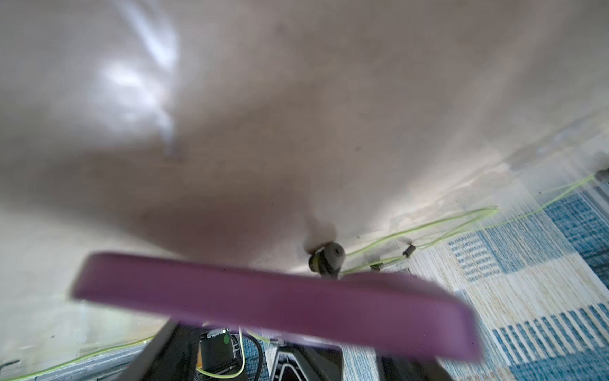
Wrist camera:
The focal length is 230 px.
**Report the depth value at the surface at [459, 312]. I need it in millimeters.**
around 49 mm

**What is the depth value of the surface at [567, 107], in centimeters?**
around 6.9 cm

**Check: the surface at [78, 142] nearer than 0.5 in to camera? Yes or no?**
no

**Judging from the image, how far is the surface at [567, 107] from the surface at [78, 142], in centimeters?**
around 11.2 cm

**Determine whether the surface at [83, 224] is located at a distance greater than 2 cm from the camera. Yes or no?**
yes

